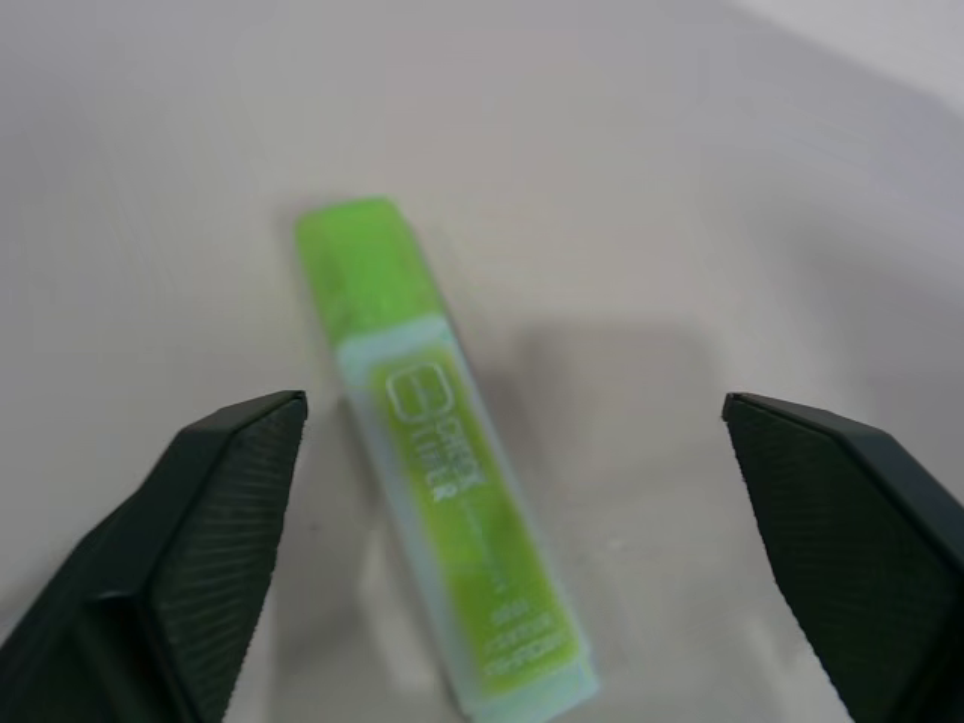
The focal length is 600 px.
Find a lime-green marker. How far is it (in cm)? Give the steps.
Pixel: (445, 476)
Opposite edges: (381, 485), (498, 440)
Apparent size = sqrt((498 - 381)^2 + (485 - 440)^2) = 125 px
Physical size: about 2.2 cm
Depth = focal length * physical size / apparent size = 600 * 2.2 / 125 = 10.6 cm
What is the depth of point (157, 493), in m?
0.065
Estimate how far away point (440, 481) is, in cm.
10.4
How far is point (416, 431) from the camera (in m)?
0.107
